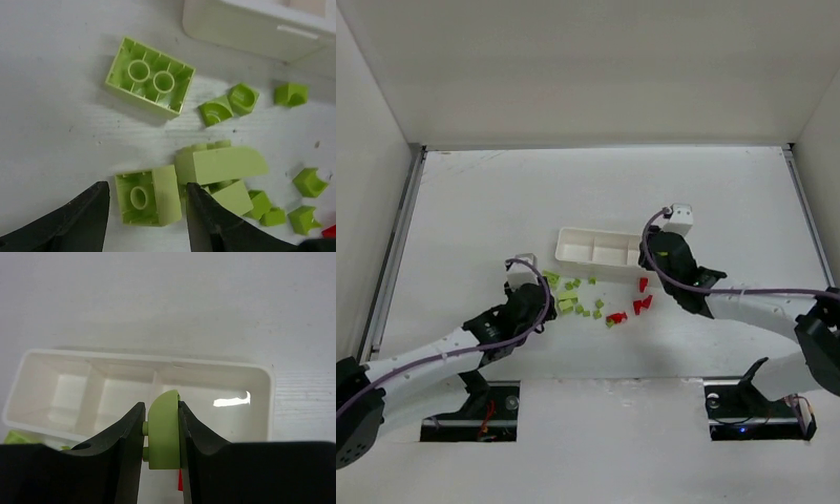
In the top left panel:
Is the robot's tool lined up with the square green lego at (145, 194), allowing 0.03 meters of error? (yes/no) Yes
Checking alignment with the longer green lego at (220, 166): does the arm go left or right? Right
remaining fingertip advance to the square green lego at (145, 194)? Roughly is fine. 0.01 meters
